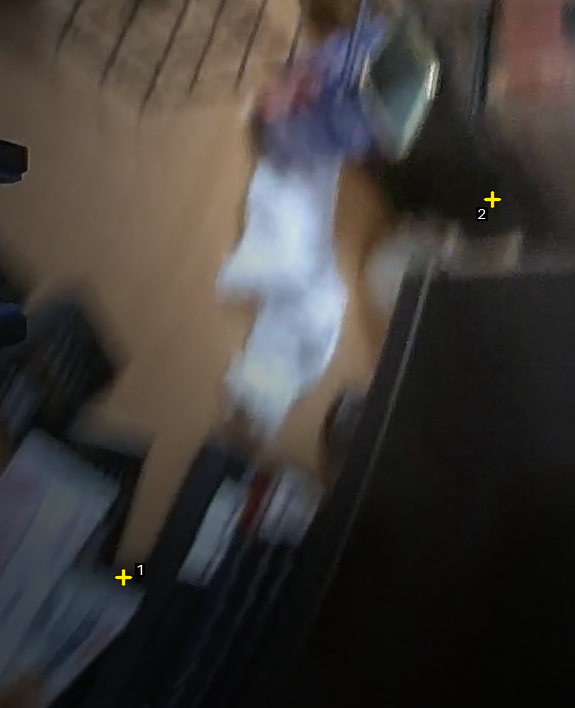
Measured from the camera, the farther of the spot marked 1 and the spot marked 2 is the spot marked 2.
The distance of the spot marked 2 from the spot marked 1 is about 13.3 inches.
